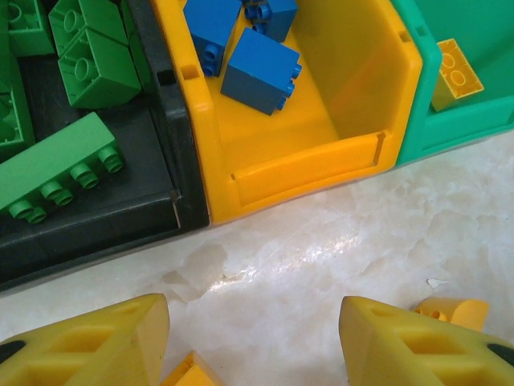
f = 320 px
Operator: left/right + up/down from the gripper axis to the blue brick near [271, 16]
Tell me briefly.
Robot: Go 1.1 cm to the right and 8.7 cm up.
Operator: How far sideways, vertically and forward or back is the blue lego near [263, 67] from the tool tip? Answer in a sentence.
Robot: The fingertips need to go 0.5 cm to the right, 5.7 cm up and 13.7 cm forward.
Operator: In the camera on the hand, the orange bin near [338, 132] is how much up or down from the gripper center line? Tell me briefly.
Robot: Shift 1.3 cm up to line up.
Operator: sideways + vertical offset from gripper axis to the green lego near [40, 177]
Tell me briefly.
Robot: Go 10.3 cm to the left and 1.4 cm up.
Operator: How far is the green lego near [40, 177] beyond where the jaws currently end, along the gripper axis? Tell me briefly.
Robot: About 6.9 cm along the axis.
